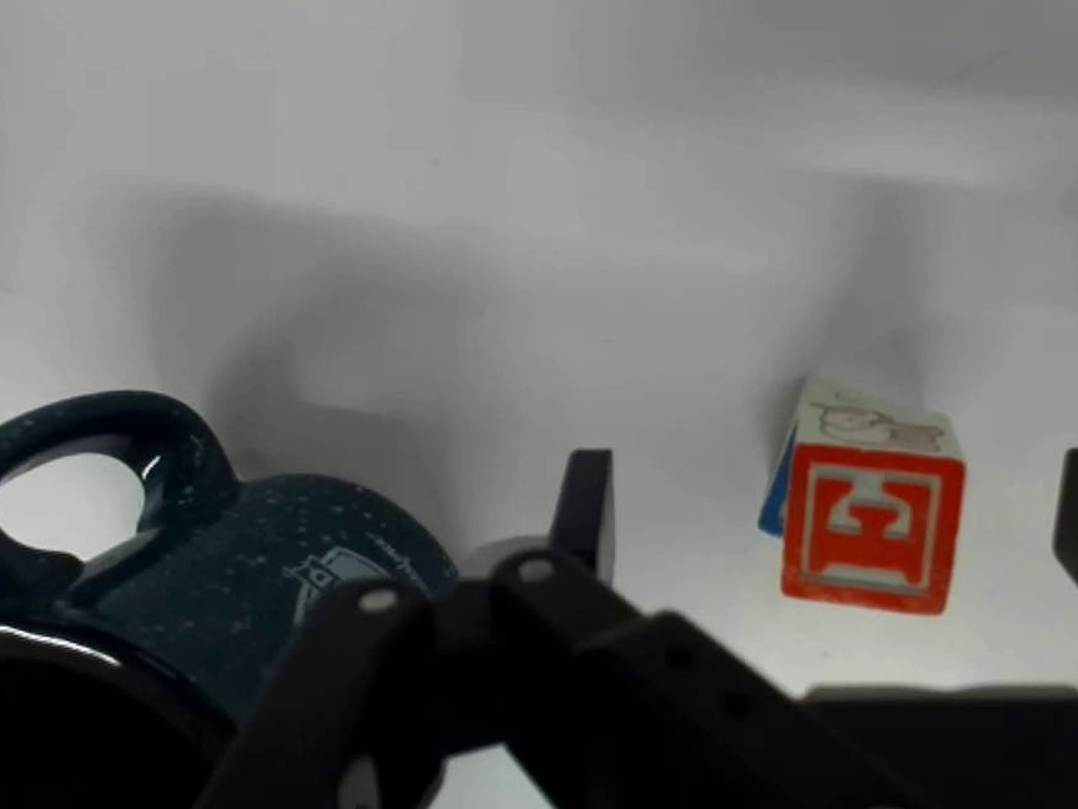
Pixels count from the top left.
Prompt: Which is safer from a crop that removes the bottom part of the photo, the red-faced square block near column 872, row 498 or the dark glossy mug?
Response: the red-faced square block

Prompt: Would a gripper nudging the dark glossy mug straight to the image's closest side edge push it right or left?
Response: left

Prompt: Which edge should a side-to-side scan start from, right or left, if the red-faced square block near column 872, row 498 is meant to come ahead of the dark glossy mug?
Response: right

